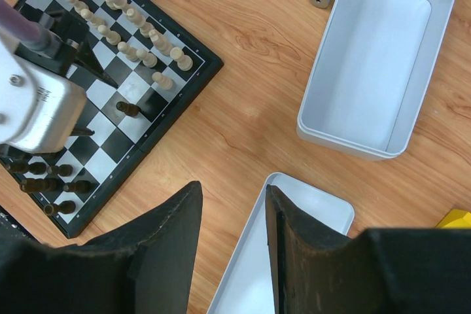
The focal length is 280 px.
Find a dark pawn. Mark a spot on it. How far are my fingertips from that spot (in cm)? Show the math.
Where the fingertips would meet: at (232, 189), depth ≈ 14.9 cm
Dark pawn: at (129, 109), depth ≈ 32.0 cm
Forward = object depth - fingertip depth = 32.0 - 14.9 = 17.1 cm
Right of the fingertips ≈ -12.4 cm
Down from the fingertips ≈ -7.0 cm
Distance = sqrt(forward^2 + right^2 + down^2) = sqrt(17.1^2 + (-12.4)^2 + (-7.0)^2) = 22.3 cm
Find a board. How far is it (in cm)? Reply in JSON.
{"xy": [104, 156], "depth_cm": 33.7}
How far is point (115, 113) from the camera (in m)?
0.339
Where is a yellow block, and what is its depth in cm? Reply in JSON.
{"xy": [459, 218], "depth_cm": 26.6}
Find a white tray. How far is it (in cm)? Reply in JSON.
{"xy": [243, 296], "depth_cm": 31.3}
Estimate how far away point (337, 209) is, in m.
0.304
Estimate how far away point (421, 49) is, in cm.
29.5
